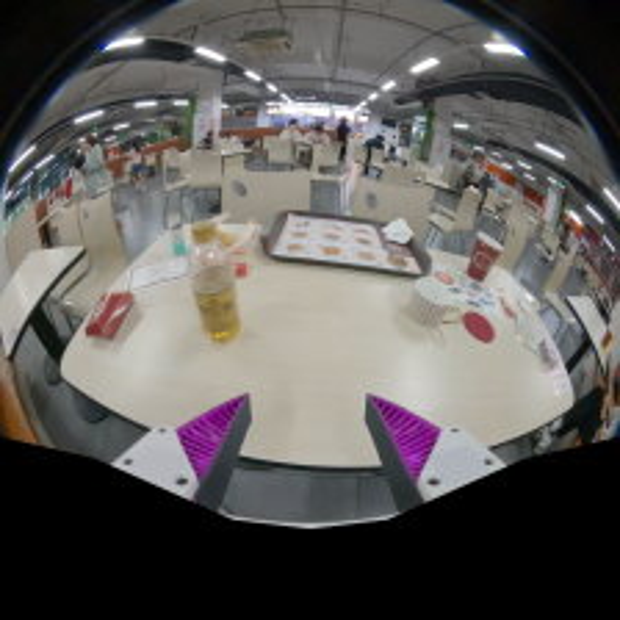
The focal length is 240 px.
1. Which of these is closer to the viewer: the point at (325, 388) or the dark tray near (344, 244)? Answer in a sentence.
Of the point at (325, 388) and the dark tray near (344, 244), the camera is closer to the point at (325, 388).
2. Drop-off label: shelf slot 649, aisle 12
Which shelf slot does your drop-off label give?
Slot 649
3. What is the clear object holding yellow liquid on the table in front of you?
It is a plastic bottle of a yellow drink.
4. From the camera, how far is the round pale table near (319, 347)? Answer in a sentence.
From the lens, the round pale table near (319, 347) is about 14.1 inches away.
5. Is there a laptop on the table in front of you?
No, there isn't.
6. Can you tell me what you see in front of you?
I see a pale table in a busy dining hall, with a bottle, a tray, cups and some scattered wrappers and papers on it, and my two gripper fingers in the foreground.
